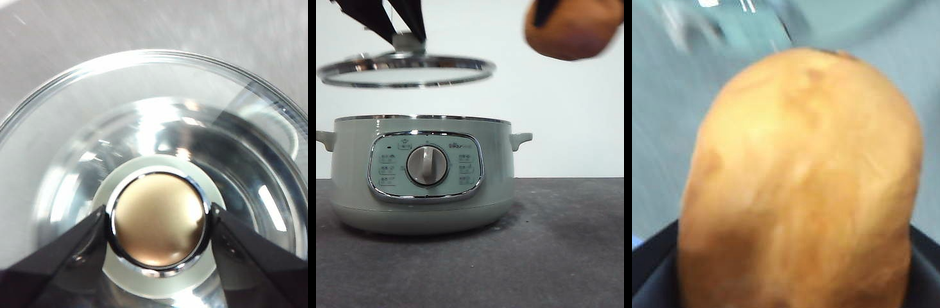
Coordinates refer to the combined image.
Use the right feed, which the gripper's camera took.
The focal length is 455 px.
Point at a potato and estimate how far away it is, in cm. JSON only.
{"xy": [800, 218], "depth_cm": 8.4}
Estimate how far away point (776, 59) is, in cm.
10.3
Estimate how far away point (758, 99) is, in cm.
9.3
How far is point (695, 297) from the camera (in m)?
0.095
